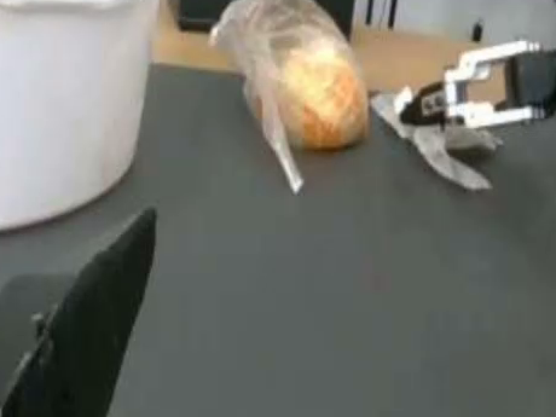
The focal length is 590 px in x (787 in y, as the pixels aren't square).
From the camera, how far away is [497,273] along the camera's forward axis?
318 millimetres

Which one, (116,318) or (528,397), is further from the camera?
(528,397)

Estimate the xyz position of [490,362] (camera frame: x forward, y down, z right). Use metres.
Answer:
(0.256, 0.052, 0.097)

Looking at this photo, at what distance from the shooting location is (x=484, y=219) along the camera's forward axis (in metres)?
0.370

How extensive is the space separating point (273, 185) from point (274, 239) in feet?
0.179

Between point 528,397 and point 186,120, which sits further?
point 186,120

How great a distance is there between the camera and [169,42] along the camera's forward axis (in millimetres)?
567

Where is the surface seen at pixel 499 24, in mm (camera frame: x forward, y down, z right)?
(3440, -825, 1334)

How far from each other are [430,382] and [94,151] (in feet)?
0.592

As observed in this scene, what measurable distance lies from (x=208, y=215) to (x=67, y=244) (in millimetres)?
73

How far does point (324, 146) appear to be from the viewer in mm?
407

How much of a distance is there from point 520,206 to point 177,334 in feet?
0.853

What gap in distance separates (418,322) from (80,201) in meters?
0.173

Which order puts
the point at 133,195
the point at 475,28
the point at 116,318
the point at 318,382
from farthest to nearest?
1. the point at 475,28
2. the point at 133,195
3. the point at 318,382
4. the point at 116,318

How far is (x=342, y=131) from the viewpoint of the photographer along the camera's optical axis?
1.330 ft

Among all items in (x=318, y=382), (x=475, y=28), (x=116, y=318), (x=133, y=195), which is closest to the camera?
(x=116, y=318)

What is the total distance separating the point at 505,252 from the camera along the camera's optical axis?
0.339m

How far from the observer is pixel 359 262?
0.307m

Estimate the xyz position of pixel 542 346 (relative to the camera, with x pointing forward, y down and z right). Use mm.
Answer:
(271, 50, 128)

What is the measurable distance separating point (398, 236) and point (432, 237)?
0.022 meters

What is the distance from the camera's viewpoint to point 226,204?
0.334 meters

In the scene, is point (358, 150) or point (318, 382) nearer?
point (318, 382)

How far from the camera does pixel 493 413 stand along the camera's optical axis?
0.231 m
